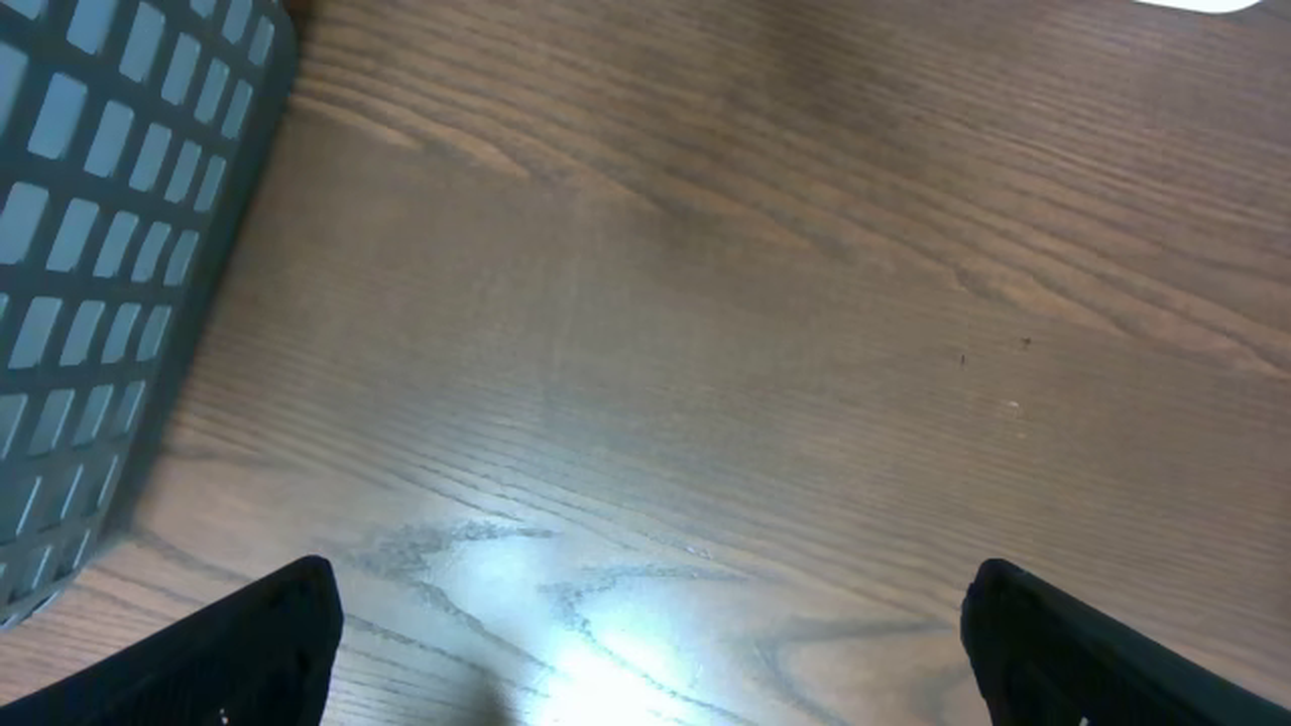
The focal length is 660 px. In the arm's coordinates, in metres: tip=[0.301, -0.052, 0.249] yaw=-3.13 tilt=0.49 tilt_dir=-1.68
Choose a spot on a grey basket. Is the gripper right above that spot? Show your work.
Grey basket: at (146, 81)
Spot straight below the gripper: (620, 438)
Offset right in the image ≈ -0.176 m
Offset up in the image ≈ 0.140 m
Image right, in the arm's axes = (cos(yaw), sin(yaw)) = (cos(-3.13), sin(-3.13)) = (-1.000, -0.012)
Image up, in the arm's axes = (-sin(yaw), cos(yaw)) = (0.012, -1.000)
Move = offset right · image right + offset up · image up = -0.176 · (-1.000, -0.012) + 0.140 · (0.012, -1.000) = (0.178, -0.138) m
Goal = tip + move = (0.301, -0.052) + (0.178, -0.138) = (0.479, -0.190) m
Distance to move = √(0.178² + (-0.138)²) = 0.225 m
Lined up (within 0.02 m)? 0.225 ≥ 0.02, so no
